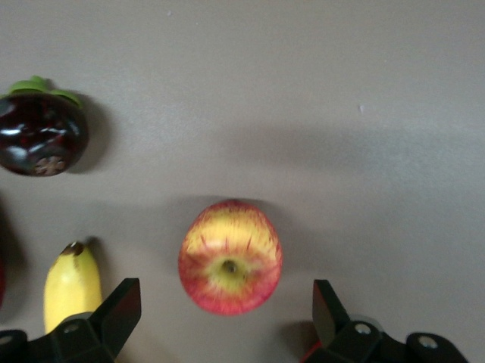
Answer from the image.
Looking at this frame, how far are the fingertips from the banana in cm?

13.1 centimeters

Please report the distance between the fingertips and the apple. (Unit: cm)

2.4 centimeters

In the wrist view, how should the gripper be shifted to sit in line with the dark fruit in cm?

left by 11.8 centimeters, up by 9.1 centimeters

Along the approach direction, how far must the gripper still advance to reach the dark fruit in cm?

2.8 centimeters

